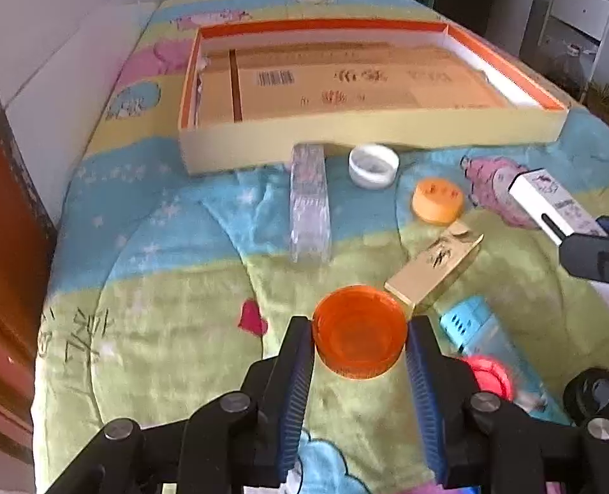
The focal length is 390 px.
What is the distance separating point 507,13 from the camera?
6.159 ft

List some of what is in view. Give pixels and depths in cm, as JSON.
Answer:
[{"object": "orange lid", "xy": [360, 339], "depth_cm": 11.3}]

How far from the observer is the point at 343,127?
9.20 inches

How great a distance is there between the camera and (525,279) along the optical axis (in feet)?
0.596

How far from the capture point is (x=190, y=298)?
0.582 feet

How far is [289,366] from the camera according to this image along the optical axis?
0.296ft

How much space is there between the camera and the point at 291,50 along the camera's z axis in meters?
0.381

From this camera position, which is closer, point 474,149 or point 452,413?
point 452,413

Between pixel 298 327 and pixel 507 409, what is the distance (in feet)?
0.201

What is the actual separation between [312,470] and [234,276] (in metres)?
0.096

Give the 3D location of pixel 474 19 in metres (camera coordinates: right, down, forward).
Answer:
(1.008, -1.409, 1.946)

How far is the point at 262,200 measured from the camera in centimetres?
22.3

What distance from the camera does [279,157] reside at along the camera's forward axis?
24.2 centimetres

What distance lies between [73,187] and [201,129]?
0.108m

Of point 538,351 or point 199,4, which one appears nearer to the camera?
point 538,351

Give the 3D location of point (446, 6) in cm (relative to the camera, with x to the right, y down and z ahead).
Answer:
(78.3, -140.5, 185.7)

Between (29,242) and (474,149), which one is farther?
(474,149)

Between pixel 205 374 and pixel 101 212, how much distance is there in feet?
0.423
